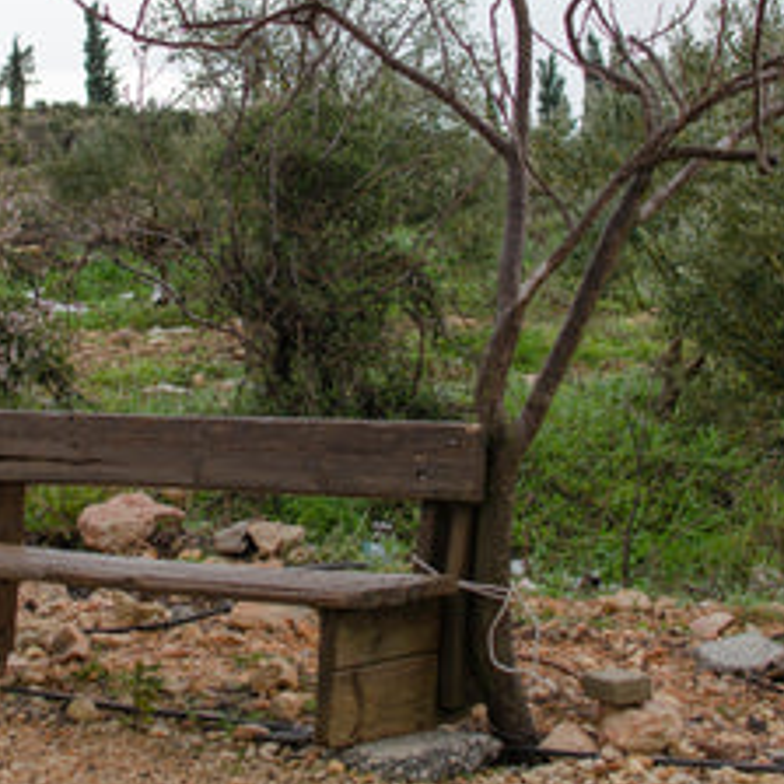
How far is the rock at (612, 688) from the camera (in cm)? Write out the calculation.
Edges: (582, 688), (653, 688)
Real size ≈ 19.5 cm
Size in pixels = 653 − 582 = 71 px
Focal length ≈ 1530 px
Depth = focal length × real size ÷ size in pixels = 1530 × 19.5 ÷ 71 = 420.2 cm
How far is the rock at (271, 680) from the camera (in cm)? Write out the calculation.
Edges: (248, 678), (300, 678)
Real size ≈ 16.0 cm
Size in pixels = 300 − 248 = 52 px
Depth = focal length × real size ÷ size in pixels = 1530 × 16.0 ÷ 52 = 470.8 cm
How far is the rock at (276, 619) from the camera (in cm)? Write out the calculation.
Edges: (227, 615), (316, 622)
Real size ≈ 32.2 cm
Size in pixels = √((316 − 227)² + (622 − 615)²) = 89 px
Depth = focal length × real size ÷ size in pixels = 1530 × 32.2 ÷ 89 = 553.6 cm
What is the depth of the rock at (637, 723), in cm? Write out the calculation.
Edges: (598, 726), (685, 726)
Real size ≈ 22.9 cm
Size in pixels = 685 − 598 = 87 px
Depth = focal length × real size ÷ size in pixels = 1530 × 22.9 ÷ 87 = 402.7 cm
